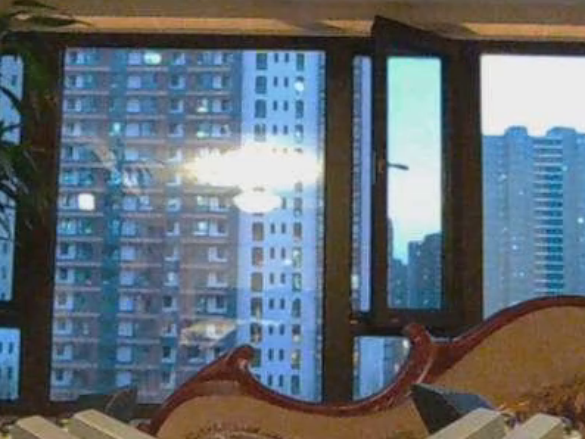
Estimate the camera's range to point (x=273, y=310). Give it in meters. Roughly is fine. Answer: That's 2.58 m.
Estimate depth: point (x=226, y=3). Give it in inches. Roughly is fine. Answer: Point (x=226, y=3) sits about 96 in away.
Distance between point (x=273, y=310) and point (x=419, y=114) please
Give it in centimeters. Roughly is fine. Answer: 110 cm or so.
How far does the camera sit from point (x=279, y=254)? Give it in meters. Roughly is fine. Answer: Point (x=279, y=254) sits about 2.61 m away.
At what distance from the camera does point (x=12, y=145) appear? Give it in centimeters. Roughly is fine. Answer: 172 cm.
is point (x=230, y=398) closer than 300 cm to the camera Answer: yes
